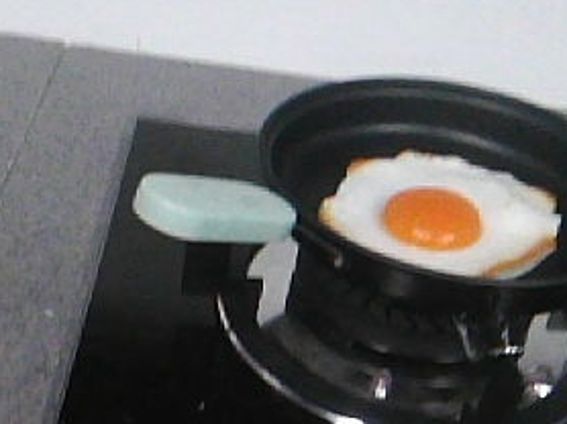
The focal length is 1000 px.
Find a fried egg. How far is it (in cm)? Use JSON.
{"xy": [435, 213], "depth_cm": 41.1}
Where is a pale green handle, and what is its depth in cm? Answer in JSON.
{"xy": [194, 208], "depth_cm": 31.9}
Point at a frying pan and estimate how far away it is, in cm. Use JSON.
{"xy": [335, 125], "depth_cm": 46.4}
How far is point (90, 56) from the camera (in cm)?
66.2
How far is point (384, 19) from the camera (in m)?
0.650
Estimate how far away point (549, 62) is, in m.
0.662
